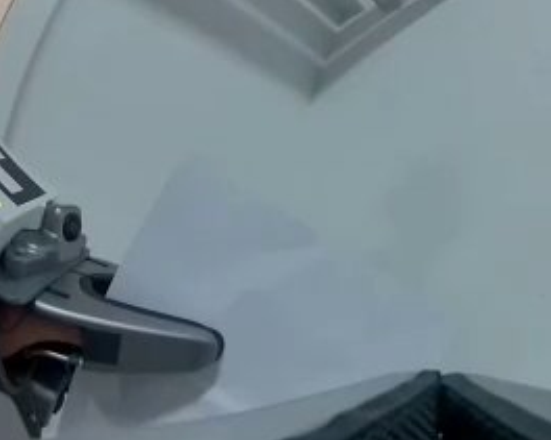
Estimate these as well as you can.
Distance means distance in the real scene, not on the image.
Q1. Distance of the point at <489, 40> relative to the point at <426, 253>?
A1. 28.6 inches.

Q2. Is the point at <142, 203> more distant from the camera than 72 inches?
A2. No.

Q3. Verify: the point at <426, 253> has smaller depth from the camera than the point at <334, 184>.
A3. Yes.

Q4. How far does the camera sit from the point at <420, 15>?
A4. 39.3 inches.

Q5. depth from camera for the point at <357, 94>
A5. 45.7 inches.

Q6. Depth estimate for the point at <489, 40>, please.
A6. 29.9 inches.

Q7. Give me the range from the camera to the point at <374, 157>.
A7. 40.8 inches.

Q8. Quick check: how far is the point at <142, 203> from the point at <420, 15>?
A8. 46.1 inches.

